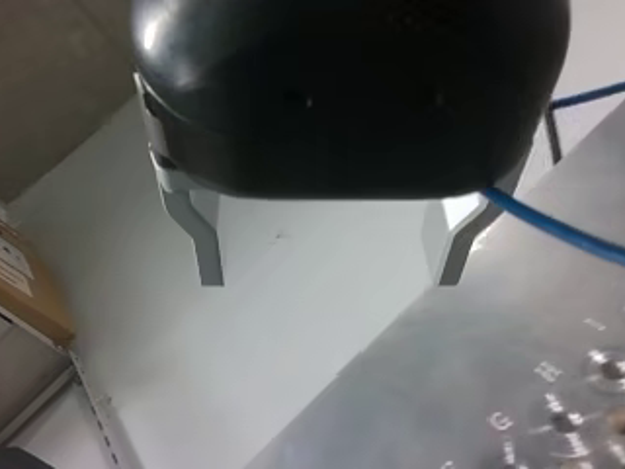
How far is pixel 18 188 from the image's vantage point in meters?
2.06

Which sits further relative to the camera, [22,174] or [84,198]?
[22,174]

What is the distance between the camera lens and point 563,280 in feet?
0.62

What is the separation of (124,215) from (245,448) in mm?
888

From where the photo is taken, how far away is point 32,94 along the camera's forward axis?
195.7 centimetres

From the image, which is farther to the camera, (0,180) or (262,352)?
(0,180)

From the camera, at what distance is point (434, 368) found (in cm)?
18.7

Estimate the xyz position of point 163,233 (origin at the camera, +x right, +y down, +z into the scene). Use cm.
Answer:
(-38.9, -0.3, 152.6)

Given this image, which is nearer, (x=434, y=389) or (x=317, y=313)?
(x=434, y=389)

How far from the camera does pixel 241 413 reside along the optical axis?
1.06 meters

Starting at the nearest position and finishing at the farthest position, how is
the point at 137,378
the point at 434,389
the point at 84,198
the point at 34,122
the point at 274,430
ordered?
the point at 434,389
the point at 274,430
the point at 137,378
the point at 84,198
the point at 34,122

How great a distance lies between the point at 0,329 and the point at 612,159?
4.179 feet

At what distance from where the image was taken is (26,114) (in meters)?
1.97

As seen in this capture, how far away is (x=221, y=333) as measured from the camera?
3.941 ft

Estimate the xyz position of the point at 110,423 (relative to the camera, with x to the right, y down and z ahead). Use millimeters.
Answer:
(-410, 382, 1177)

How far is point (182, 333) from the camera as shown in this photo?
125.2 centimetres

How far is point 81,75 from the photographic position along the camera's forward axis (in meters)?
2.03

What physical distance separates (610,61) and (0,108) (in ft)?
5.76

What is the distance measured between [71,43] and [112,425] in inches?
53.15

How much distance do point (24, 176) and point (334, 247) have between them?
1377 millimetres

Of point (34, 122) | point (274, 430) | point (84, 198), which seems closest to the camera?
point (274, 430)

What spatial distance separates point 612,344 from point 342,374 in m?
0.08

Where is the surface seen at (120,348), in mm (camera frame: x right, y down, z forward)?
(-432, 257, 1308)
